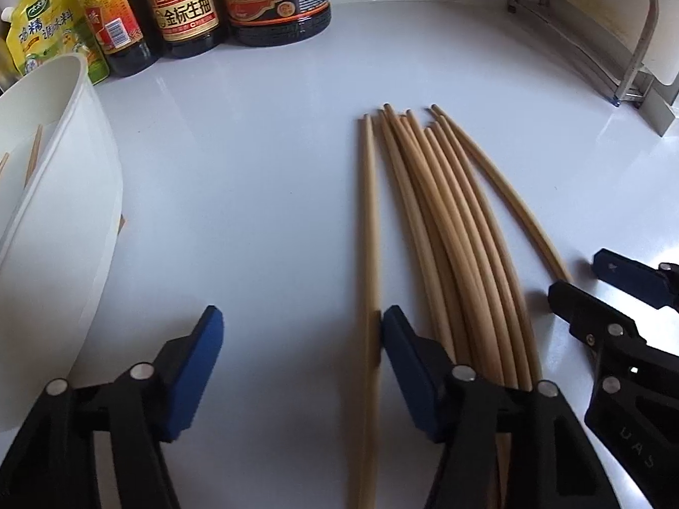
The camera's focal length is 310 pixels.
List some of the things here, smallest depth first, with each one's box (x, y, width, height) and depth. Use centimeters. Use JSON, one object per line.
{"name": "wooden chopstick", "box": [381, 118, 75, 244], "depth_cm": 11.6}
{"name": "wooden chopstick", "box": [430, 104, 142, 178], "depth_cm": 12.9}

